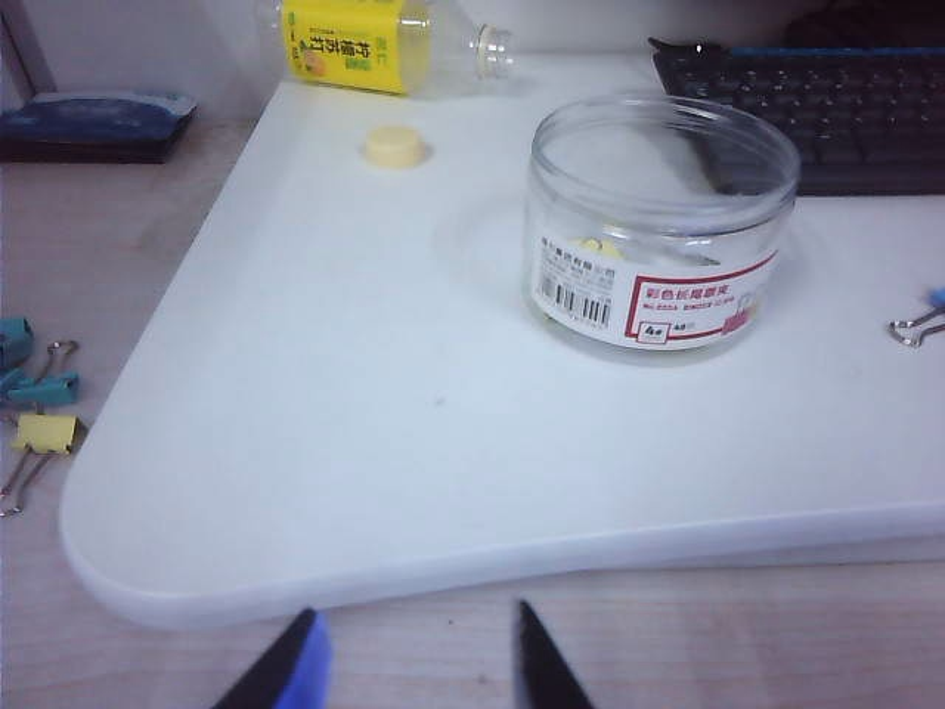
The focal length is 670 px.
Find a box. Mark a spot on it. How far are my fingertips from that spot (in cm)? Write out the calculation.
Where the fingertips would meet: at (419, 625), depth ≈ 9.5 cm
Box: at (660, 222), depth ≈ 21.5 cm
Ahead = object depth - fingertip depth = 21.5 - 9.5 = 12.0 cm
Right of the fingertips ≈ 6.6 cm
Down from the fingertips ≈ -8.1 cm
Distance = √(ahead² + right² + down²) = √(12.0² + 6.6² + (-8.1)²) = 15.9 cm
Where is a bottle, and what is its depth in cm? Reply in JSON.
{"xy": [381, 37], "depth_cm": 42.3}
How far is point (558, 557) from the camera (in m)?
0.195
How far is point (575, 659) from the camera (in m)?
0.209
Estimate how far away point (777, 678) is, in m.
0.206
